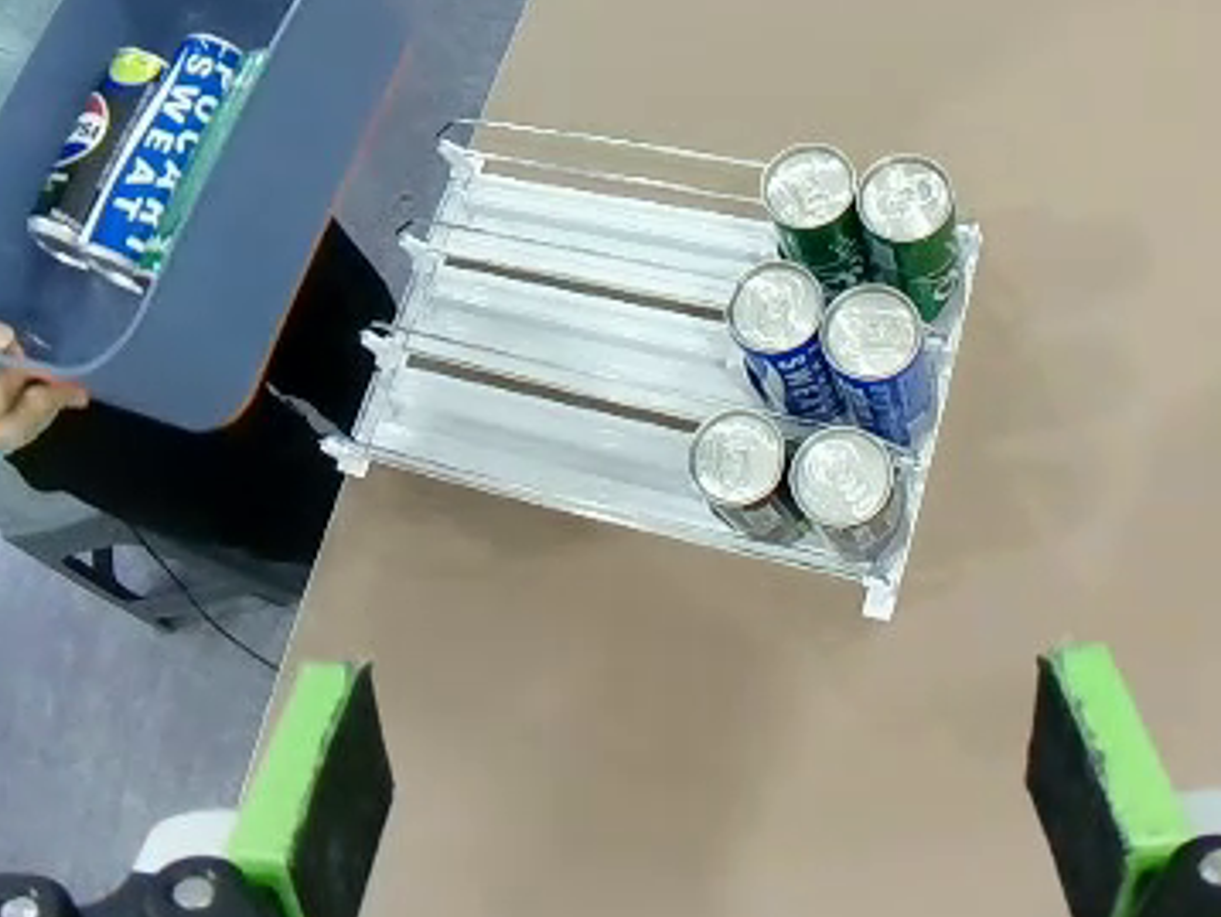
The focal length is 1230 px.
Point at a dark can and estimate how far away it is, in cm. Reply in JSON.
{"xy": [878, 335], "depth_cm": 61.0}
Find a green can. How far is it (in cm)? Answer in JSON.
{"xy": [905, 199], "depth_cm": 63.7}
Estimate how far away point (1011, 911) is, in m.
0.610
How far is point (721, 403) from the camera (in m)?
0.759
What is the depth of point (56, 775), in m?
1.673
